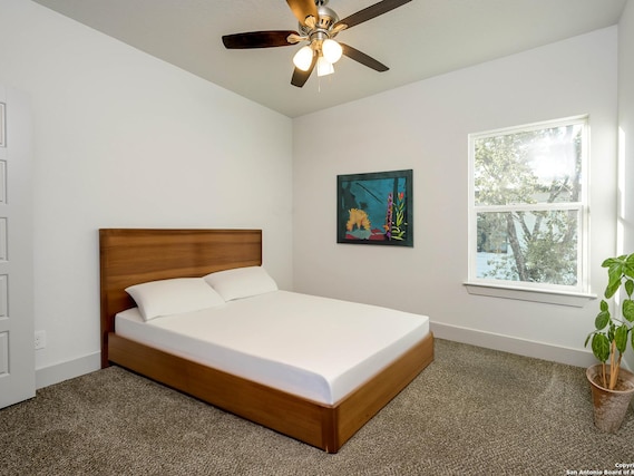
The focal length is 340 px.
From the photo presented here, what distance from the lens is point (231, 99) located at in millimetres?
3777

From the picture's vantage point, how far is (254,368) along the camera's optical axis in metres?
1.91

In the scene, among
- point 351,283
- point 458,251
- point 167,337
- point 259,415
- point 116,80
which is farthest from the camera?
point 351,283

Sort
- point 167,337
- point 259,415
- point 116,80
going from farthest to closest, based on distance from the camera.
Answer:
point 116,80 > point 167,337 > point 259,415

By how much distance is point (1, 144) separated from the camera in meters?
2.04

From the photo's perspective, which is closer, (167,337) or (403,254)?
(167,337)

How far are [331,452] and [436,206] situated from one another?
2.57m

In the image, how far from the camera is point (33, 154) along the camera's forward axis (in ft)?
7.44

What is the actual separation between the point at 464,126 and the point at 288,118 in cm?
229

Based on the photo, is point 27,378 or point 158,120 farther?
point 158,120

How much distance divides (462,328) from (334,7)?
2989 millimetres

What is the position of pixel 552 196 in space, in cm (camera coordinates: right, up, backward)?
(204, 36, -300)

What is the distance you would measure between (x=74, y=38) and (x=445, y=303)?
3.94m

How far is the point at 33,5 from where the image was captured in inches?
89.0

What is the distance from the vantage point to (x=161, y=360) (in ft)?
7.60

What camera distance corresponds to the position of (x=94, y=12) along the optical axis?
7.79 ft

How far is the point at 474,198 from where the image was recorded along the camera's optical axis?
338 cm

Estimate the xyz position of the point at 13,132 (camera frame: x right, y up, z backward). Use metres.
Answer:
(-1.94, 0.68, -2.08)

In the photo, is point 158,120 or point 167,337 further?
point 158,120

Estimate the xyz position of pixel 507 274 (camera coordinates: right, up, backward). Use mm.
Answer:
(1785, -346, -3232)

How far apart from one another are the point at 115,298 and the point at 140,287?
233 millimetres

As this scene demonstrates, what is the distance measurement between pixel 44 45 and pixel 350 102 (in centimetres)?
292

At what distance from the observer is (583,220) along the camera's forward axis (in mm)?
2852
